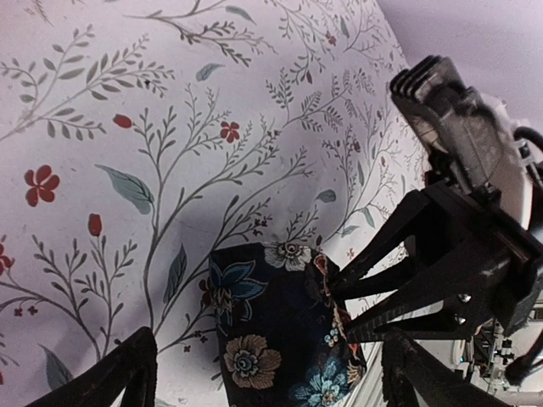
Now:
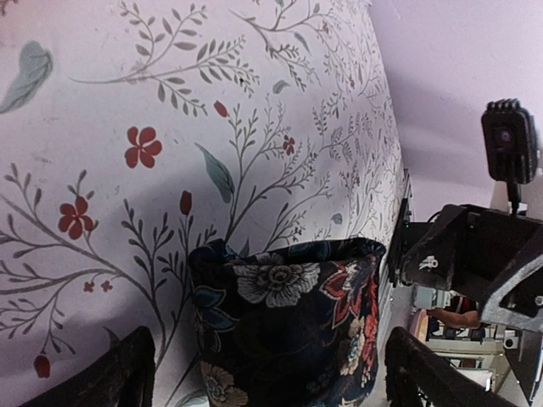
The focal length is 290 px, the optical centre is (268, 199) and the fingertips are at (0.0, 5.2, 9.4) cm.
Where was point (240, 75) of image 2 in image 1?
[145, 77]
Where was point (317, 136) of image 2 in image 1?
[278, 111]
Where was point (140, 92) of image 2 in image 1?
[30, 137]
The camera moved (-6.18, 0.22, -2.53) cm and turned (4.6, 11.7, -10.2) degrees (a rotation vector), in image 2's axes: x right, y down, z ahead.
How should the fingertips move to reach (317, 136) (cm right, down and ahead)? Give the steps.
Same point in image 1: (278, 111)
Lens distortion: small
With the camera's turn undone = (278, 111) rotated by (-4.6, -11.7, 10.2) degrees = (232, 133)
Shift in x = 232 - 317 = -85 px
Pixels from centre = 232 - 268 = -36 px
Depth = (focal length * move right - pixels from centre * move ahead) / shift = (290 * (-6.18) - (-36) * (-2.53)) / (-85) = (-1792.2 - 91.08) / (-85) = -1883.28 / (-85) = 22.2 cm
Right of the camera = (x - centre x) * depth / focal length = (317 - 268) * 22.2 / 290 = 3.8 cm
Down from the camera = (y - centre y) * depth / focal length = (136 - 199) * 22.2 / 290 = -4.8 cm
Offset = (right, down, depth) - fingertips = (3.8, -4.8, 22.2) - (0.0, 5.2, 9.4) = (3.8, -10.0, 12.8) cm
Would the fingertips close on that exact spot? no
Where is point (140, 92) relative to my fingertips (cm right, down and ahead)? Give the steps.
Same point in image 1: (30, 137)
Lens distortion: too large to triangulate
Depth by eye: about 9.7 cm
Right of the camera: about -4.8 cm
Down from the camera: about -4.0 cm
Offset = (right, down, depth) - fingertips = (-4.8, -4.0, 9.7) - (0.0, 5.2, 9.4) = (-4.8, -9.2, 0.3) cm
Would the fingertips close on that exact spot? no
